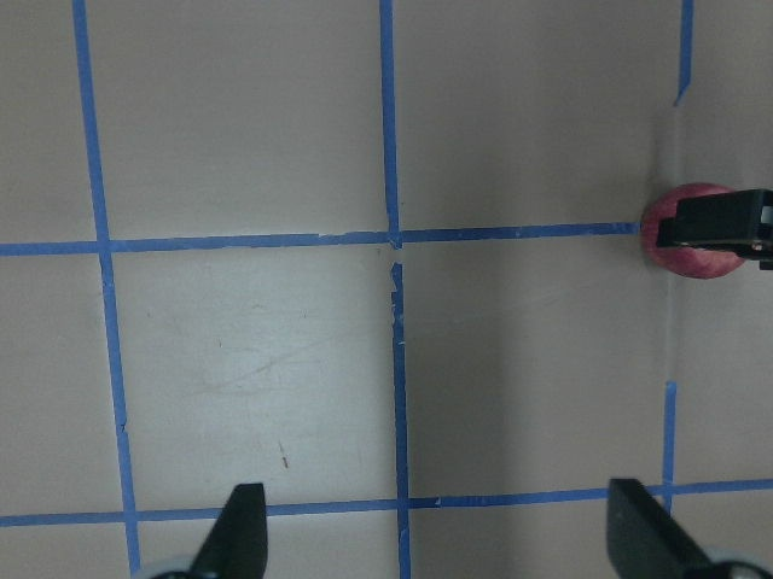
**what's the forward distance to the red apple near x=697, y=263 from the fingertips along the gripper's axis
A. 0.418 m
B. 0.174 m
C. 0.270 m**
C. 0.270 m

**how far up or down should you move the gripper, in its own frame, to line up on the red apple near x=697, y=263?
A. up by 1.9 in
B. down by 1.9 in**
A. up by 1.9 in

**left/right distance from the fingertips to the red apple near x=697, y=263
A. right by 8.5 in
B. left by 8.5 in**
A. right by 8.5 in

